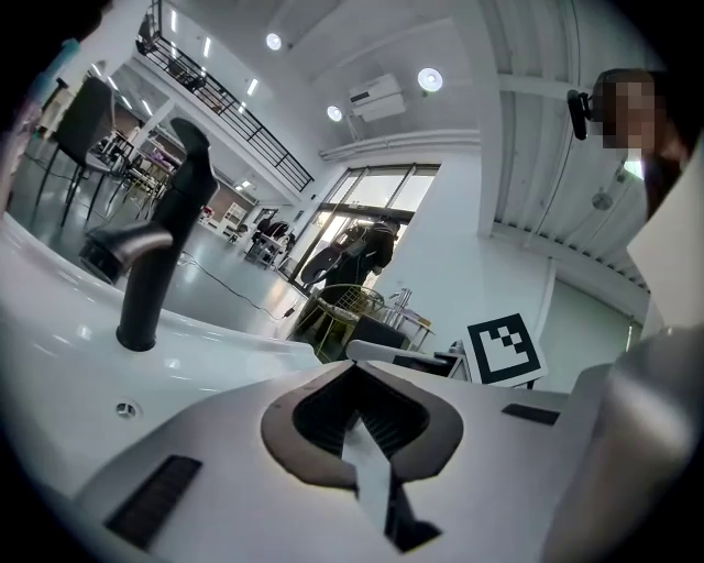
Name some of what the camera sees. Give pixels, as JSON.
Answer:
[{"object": "black faucet", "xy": [155, 252]}]

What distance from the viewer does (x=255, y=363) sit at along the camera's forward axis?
19.8 cm

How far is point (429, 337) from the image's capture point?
1954 mm

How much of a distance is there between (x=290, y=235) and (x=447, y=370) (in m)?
4.843

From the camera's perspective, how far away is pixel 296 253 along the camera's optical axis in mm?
4676

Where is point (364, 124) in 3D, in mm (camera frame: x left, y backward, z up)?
(-350, -3948, 4638)

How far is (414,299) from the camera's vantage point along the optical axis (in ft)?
7.347

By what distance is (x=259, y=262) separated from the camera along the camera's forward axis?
3910 mm

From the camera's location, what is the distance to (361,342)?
6.67 inches

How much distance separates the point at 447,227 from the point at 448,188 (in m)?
0.913

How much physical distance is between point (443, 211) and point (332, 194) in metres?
3.710

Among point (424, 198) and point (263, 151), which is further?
point (263, 151)

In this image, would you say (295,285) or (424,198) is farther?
(295,285)

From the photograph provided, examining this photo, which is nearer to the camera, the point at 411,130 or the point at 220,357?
the point at 220,357

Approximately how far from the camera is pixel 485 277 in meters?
1.822

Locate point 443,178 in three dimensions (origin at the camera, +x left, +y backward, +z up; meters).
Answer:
(-1.772, -2.729, 1.950)

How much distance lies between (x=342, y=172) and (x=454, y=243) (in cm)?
462.6

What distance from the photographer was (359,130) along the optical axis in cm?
413.8
